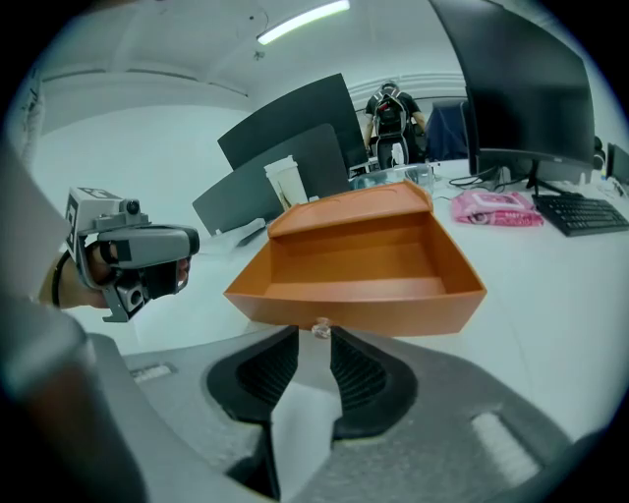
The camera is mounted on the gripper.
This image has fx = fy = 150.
the surface at (334,263) ↔ the surface at (338,240) distance = 38 mm
distance camera to the surface at (250,257) = 377 mm
depth reading for the surface at (343,148) = 519 mm
estimated depth of the surface at (334,263) = 226 mm
nearest to cam (the surface at (417,203)|the surface at (338,240)) = the surface at (417,203)
